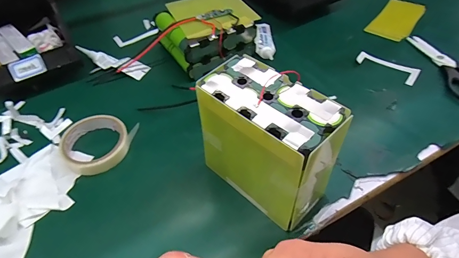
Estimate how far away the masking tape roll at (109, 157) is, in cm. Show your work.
Edge pixels: (58, 145), (130, 145)
True size ≈ 10.3 cm
Apparent size = 130 - 58 = 72 px
Focal length ≈ 320 px
Depth = focal length · true size / apparent size = 320 · 10.3 / 72 = 45.8 cm
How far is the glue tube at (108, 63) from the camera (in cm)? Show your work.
Edge pixels: (75, 46), (149, 70)
True size ≈ 14.6 cm
Apparent size = √((149 - 75)² + (70 - 46)²) = 78 px
Depth = focal length · true size / apparent size = 320 · 14.6 / 78 = 59.9 cm
